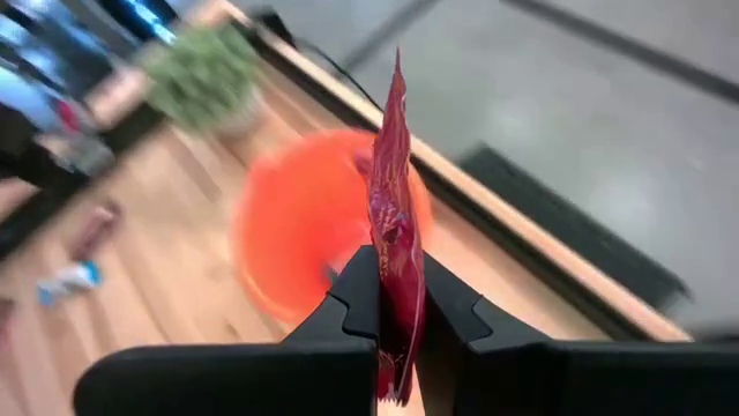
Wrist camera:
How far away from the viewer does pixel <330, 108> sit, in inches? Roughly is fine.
21 inches.
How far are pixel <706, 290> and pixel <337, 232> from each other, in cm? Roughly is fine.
114 centimeters.
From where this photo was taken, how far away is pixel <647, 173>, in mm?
1179 millimeters.
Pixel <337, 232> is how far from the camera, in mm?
426 millimeters.
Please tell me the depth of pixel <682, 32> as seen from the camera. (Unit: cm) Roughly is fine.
134 centimeters.
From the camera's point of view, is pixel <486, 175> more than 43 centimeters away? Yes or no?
Yes.
